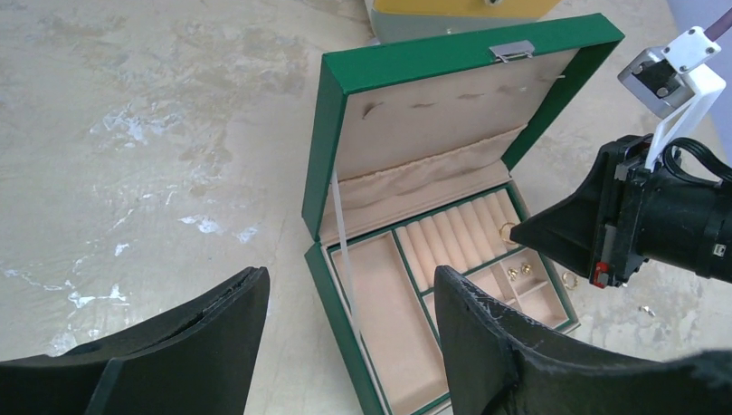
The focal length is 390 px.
- point (228, 38) distance from viewpoint (mm): 429
- greater camera distance (point (471, 396), point (384, 228)): point (384, 228)
- camera range to point (199, 188) (mm): 372
- depth difference (point (259, 387) farther than point (377, 156)) (mm): 45
- point (457, 44) camera distance (mm): 221
- Euclidean distance point (457, 44) to point (259, 387) (mm): 313
